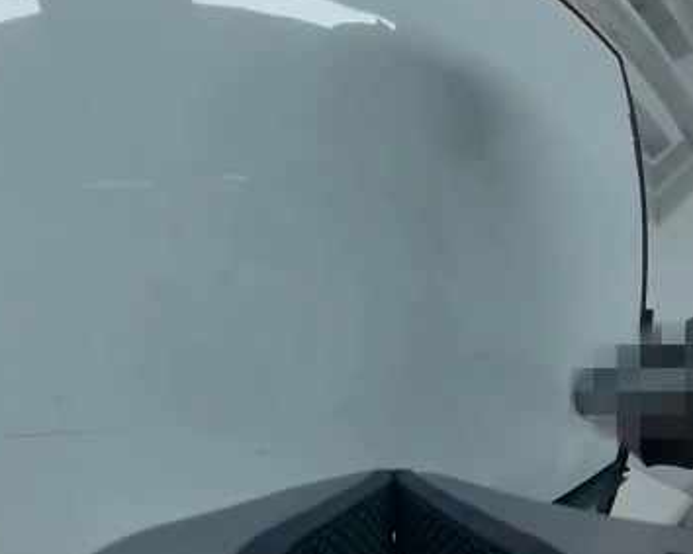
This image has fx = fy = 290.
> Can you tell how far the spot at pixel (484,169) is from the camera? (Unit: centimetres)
About 26.8 centimetres.
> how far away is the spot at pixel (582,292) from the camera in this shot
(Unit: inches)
About 12.5 inches.
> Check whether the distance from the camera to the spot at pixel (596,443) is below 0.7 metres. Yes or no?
Yes.
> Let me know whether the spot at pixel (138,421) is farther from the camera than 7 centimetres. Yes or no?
Yes.
